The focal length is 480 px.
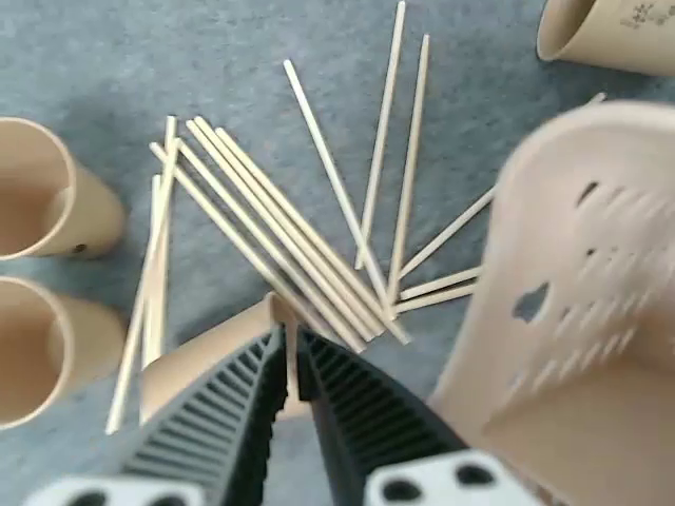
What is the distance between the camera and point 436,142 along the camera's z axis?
0.31 meters

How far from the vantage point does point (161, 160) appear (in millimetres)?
321

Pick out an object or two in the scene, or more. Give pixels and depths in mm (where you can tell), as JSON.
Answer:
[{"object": "toppled cup", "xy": [200, 368]}, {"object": "grey carpet", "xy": [107, 62], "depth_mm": 325}, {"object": "tan paper cups", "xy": [42, 200], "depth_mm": 315}]

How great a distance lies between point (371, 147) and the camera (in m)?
0.31

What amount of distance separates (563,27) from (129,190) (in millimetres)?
306

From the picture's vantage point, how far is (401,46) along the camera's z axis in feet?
1.04

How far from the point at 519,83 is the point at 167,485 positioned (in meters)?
0.32

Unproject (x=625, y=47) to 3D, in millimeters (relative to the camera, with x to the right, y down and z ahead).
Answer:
(192, -128, 307)

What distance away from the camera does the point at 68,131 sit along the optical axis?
324mm

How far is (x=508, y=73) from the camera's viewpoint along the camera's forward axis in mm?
312

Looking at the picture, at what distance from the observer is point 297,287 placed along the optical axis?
12.31 inches

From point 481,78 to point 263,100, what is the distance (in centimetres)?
14.3

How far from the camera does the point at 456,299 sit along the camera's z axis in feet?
1.02

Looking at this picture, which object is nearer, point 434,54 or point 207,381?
point 207,381

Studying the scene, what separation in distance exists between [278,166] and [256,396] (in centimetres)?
23.5

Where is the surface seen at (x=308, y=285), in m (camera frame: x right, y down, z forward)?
(-0.011, 0.024, 0.311)

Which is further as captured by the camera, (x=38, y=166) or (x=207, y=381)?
(x=38, y=166)
